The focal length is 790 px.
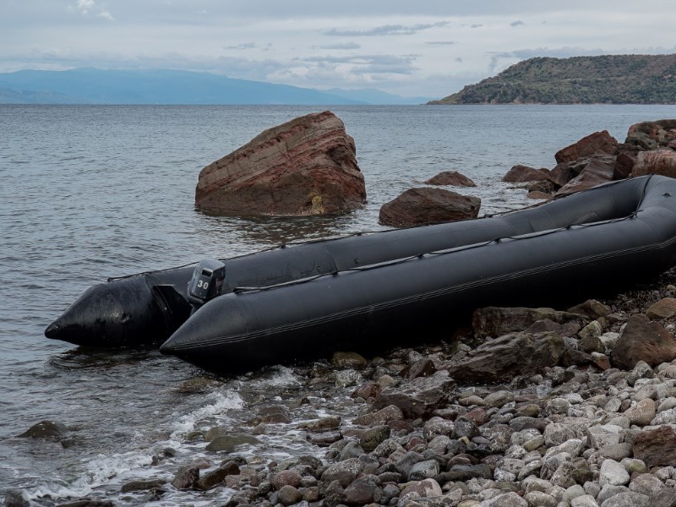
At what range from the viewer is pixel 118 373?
8405 millimetres

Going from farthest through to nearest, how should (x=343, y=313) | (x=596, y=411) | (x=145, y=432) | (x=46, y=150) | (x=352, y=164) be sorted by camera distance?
(x=46, y=150) > (x=352, y=164) > (x=343, y=313) > (x=145, y=432) > (x=596, y=411)

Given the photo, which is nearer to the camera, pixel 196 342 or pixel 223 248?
pixel 196 342

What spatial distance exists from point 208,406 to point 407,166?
25144mm

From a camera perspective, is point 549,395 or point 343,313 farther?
point 343,313

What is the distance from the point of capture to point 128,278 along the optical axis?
9126 mm

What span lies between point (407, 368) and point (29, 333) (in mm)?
4776

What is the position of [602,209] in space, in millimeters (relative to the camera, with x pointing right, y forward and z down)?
(3845, 11467, -646)

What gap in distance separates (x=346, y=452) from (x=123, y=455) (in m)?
1.82

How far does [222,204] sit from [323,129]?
2949 mm

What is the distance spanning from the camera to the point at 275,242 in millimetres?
15307

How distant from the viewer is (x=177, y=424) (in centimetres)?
700

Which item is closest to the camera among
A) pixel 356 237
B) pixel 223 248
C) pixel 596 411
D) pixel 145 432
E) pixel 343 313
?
pixel 596 411

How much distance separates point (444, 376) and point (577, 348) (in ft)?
4.68

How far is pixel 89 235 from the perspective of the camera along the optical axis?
16429mm

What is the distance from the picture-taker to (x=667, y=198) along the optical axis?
10.8 meters

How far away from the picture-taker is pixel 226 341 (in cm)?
769

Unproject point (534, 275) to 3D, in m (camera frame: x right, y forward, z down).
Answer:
(2.29, 9.18, 0.25)

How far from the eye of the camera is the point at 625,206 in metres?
11.5

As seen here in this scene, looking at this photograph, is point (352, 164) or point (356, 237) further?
point (352, 164)

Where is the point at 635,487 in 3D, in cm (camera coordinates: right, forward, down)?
(162, 430, 128)

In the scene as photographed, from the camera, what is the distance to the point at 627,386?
6452 mm

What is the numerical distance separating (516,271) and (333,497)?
464cm
